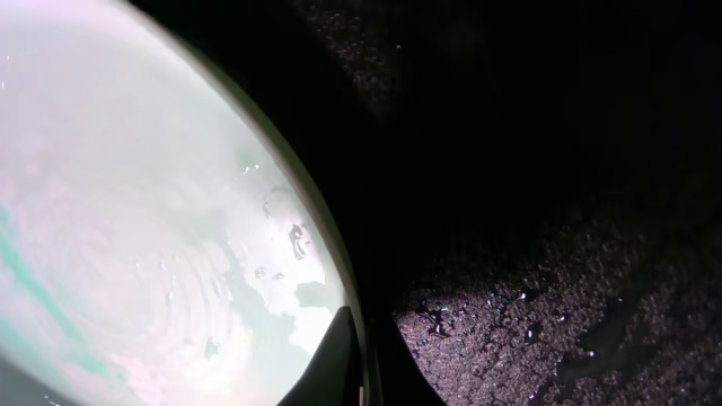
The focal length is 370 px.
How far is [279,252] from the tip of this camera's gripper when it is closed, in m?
0.030

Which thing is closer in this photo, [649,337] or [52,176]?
[649,337]

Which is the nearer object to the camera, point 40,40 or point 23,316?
point 40,40

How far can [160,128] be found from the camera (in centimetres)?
9.1

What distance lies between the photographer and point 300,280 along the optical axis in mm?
96

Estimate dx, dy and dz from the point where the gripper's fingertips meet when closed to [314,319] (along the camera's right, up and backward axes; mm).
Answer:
(-12, 3, -5)

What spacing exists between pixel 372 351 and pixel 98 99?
0.090 m

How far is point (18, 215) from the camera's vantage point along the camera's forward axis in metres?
0.117

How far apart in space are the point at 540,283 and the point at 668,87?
4.7 centimetres

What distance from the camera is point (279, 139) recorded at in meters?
0.084

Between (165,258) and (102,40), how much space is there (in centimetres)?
5.9

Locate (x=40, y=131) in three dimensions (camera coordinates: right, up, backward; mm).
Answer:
(-89, 20, -101)

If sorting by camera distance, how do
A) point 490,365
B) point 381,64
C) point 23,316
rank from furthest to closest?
point 23,316
point 490,365
point 381,64

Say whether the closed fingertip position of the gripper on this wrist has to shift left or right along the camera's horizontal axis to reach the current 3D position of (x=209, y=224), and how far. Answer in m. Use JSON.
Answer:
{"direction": "left", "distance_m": 0.040}

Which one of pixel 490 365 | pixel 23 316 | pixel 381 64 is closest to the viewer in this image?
pixel 381 64

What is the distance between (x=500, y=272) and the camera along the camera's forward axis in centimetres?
8.8

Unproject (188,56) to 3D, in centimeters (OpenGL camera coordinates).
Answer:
(-3.8, 3.3, -8.2)

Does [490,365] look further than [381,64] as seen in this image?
Yes

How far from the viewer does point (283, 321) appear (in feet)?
0.338

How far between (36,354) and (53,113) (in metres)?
0.104

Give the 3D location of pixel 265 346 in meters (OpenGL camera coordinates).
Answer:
(-0.027, -0.043, -0.108)

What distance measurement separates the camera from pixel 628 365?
0.088 metres

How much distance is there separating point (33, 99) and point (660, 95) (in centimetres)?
14.7

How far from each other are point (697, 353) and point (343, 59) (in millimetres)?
104

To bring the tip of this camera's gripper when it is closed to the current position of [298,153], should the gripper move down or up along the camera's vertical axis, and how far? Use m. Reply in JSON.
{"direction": "up", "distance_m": 0.046}

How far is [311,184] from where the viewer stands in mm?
86

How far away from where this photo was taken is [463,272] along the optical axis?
90 mm
